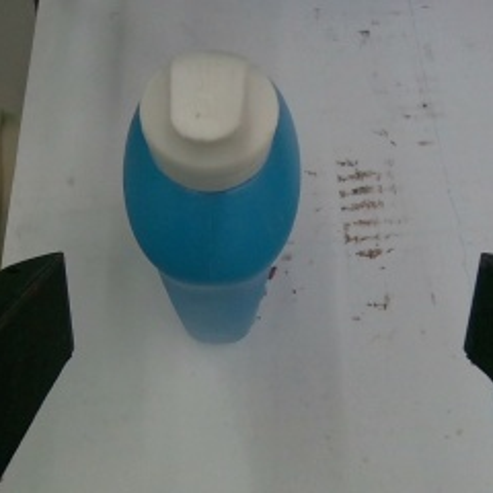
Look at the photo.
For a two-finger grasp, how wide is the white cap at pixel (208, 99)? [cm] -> 3.1cm
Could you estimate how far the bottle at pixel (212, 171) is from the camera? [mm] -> 102mm
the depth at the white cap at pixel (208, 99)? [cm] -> 9.4cm
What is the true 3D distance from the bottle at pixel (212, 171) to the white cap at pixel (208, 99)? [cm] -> 1.6cm
